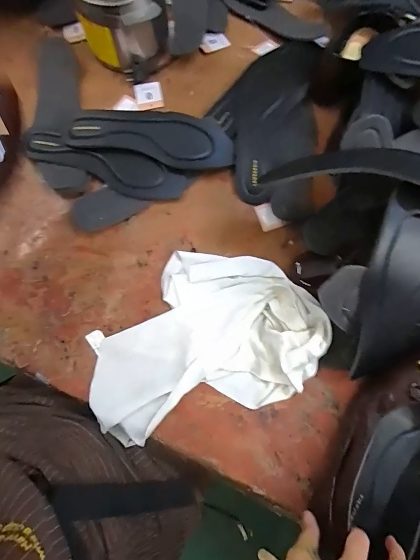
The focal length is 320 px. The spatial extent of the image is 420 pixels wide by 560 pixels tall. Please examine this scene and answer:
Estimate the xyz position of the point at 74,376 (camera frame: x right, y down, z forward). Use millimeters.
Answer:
(-177, 126, 416)

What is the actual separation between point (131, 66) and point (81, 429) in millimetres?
539

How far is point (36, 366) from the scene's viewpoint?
41.9cm

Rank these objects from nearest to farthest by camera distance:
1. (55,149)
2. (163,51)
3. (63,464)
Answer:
(63,464), (55,149), (163,51)

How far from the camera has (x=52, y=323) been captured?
1.402 feet

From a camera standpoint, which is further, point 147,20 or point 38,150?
point 38,150

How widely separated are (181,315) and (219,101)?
13.41 inches

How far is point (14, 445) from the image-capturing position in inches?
14.18

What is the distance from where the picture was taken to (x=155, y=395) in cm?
40.3

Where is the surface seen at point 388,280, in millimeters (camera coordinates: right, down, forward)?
(184, 1, 328)

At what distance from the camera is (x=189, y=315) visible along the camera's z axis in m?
0.426

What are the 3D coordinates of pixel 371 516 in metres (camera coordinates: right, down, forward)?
(0.175, 0.257, 0.346)

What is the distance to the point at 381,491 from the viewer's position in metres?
0.355

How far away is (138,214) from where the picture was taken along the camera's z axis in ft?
1.524

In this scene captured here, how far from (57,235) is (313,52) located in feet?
1.589

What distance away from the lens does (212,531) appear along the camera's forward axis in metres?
0.988

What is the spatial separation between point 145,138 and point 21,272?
0.259m

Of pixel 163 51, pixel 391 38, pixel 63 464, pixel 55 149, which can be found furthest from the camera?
pixel 163 51

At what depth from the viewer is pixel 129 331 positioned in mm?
426

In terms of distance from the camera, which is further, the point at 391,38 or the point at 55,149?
the point at 55,149

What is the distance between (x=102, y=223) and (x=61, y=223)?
0.062 m

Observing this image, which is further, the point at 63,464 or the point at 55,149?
the point at 55,149

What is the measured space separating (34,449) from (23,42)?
63.3 centimetres
